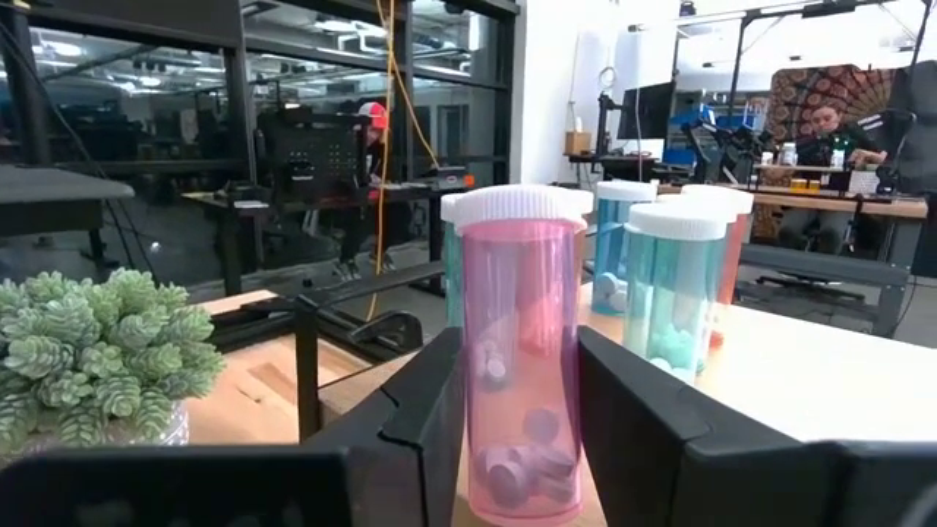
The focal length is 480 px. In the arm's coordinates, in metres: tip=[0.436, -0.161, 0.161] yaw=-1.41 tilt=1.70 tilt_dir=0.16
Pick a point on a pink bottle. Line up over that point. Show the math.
Pink bottle: pixel (519, 388)
Spot straight below the gripper: (519, 487)
Gap right in the picture ≈ -0.002 m
Gap up in the picture ≈ -0.020 m (as if seen from straight overhead; perspective puts the point's pixel above the landing spot)
Picture right, in the arm's axes = (cos(yaw), sin(yaw)) = (cos(-1.41), sin(-1.41)) = (0.160, -0.987)
Picture up, in the arm's axes = (-sin(yaw), cos(yaw)) = (0.987, 0.160)
Move = gap right × picture right + gap up × picture up = -0.002 × (0.160, -0.987) + (-0.020) × (0.987, 0.160) = (-0.020, -0.001) m
New position = tip + move = (0.436, -0.161) + (-0.020, -0.001) = (0.416, -0.162) m
Length of the move = √((-0.020)² + (-0.001)²) = 0.02002 m
Already lined up (within 0.02 m)? 0.02002 ≥ 0.02, so no
